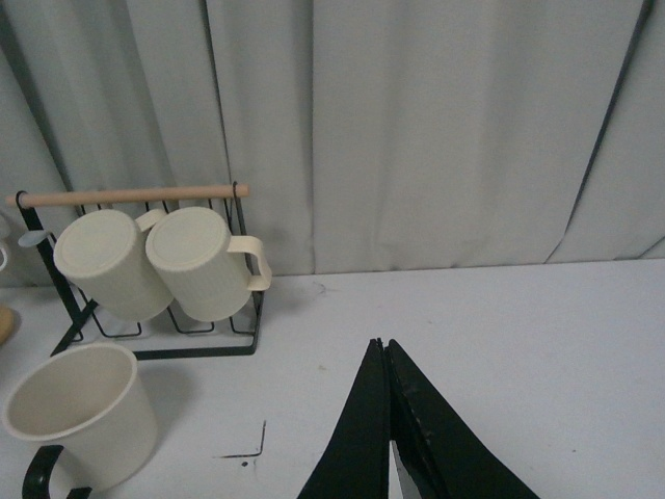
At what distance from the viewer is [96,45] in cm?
39.2

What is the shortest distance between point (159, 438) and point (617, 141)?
584 mm

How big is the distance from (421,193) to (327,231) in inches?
5.01

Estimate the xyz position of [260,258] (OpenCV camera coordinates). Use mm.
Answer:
(-68, 4, 389)

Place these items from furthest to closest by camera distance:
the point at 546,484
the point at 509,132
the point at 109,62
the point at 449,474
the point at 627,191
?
the point at 627,191, the point at 509,132, the point at 109,62, the point at 546,484, the point at 449,474

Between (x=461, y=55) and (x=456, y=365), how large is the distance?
324 mm

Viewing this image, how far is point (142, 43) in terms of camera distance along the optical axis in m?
0.385

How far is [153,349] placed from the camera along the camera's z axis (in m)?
0.480

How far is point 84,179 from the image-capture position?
488 millimetres

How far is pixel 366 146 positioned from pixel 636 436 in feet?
1.263

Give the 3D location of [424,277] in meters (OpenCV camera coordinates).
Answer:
(0.130, 0.032, 0.591)

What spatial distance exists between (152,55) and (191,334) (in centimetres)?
30.5

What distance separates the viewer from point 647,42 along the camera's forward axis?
0.417 meters

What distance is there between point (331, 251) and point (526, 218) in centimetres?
26.1

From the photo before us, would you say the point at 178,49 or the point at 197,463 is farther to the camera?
the point at 178,49

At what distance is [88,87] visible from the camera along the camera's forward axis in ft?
1.337

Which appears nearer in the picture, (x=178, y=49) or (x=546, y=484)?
(x=546, y=484)

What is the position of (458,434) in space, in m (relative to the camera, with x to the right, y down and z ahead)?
(0.021, 0.030, 0.068)

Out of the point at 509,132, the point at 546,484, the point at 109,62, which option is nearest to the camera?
the point at 546,484

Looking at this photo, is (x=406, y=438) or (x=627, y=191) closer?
(x=406, y=438)

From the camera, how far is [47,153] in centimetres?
46.3

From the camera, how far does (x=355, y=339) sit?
487mm

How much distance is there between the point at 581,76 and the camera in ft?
1.406
